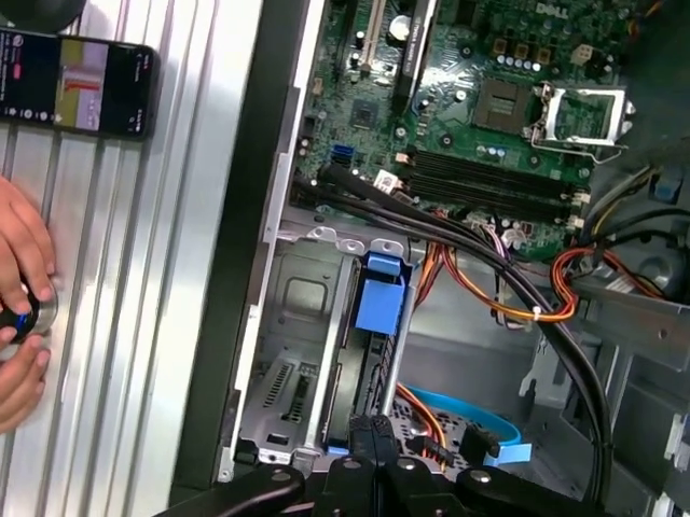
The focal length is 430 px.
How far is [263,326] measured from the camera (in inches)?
14.96

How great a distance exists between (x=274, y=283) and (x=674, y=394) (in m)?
0.289

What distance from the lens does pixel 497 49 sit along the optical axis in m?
0.344

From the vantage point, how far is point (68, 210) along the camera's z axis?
1.246 ft

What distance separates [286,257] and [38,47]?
10.83 inches

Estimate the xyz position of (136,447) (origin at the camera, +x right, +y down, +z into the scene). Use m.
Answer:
(-0.195, 0.173, 0.395)

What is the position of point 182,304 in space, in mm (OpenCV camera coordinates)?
(-147, 37, 385)

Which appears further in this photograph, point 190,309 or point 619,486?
point 190,309

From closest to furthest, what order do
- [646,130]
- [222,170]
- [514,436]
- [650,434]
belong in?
[514,436], [650,434], [646,130], [222,170]

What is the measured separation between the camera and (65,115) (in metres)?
0.362

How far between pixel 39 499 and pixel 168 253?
26.5 cm

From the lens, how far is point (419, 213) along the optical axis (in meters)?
0.291

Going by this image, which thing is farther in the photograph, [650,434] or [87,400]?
[87,400]

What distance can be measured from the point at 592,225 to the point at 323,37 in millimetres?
272

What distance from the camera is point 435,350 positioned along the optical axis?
38.6 centimetres

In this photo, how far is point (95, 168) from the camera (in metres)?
0.377

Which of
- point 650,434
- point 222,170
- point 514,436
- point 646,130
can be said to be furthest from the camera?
point 222,170

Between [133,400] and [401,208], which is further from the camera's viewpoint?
[133,400]

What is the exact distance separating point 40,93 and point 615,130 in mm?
474

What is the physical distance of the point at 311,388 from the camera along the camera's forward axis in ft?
1.071

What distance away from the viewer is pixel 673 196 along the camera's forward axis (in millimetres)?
365

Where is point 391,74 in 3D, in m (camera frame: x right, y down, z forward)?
(0.039, -0.156, 0.351)

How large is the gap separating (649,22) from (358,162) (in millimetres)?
253
